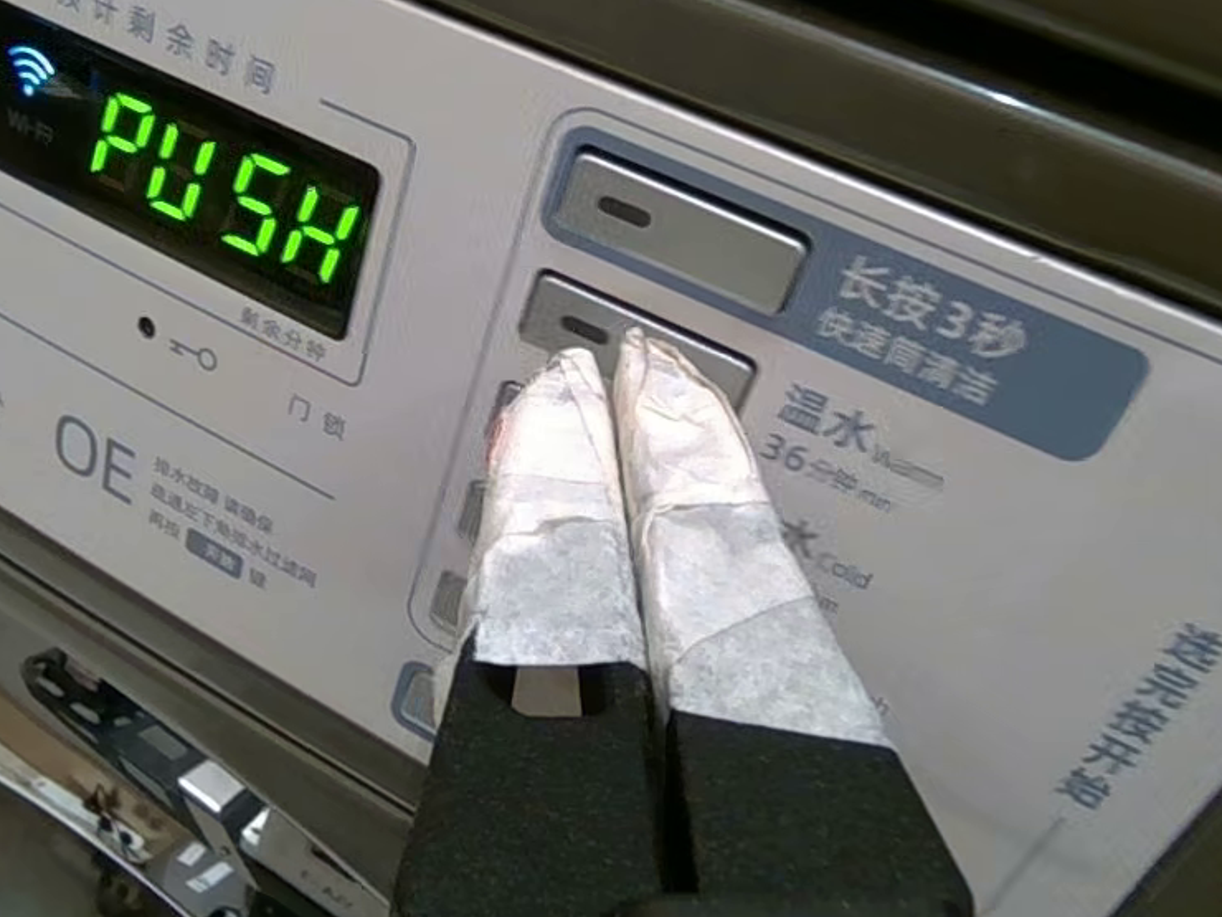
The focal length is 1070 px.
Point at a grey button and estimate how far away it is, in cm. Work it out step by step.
Position in the image: (633, 210)
Opposite edges: (566, 183), (794, 279)
Apparent span = √((794 − 566)² + (279 − 183)²) = 247 px
Real span ≈ 2.9 cm
Depth = focal length × real span / apparent span = 1070 × 2.9 / 247 = 12.6 cm
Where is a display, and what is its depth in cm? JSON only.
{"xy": [245, 199], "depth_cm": 14.9}
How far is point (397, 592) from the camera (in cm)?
16.2
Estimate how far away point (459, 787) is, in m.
0.077
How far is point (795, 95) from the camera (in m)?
0.117
